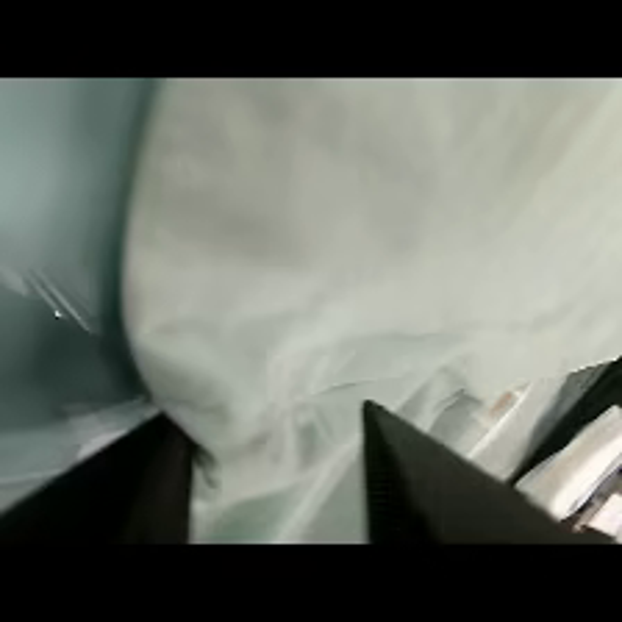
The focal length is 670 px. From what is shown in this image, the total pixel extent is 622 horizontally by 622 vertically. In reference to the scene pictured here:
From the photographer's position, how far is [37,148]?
10.6cm

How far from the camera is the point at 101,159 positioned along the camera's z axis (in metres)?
0.114

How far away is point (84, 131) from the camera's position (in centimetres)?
10.9

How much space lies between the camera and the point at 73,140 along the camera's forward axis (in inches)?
4.28

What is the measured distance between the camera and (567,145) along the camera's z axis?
0.774 feet

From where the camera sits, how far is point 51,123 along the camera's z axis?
10.5 cm

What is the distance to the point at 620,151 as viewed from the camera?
26.8 centimetres

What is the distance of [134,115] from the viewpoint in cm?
11.3
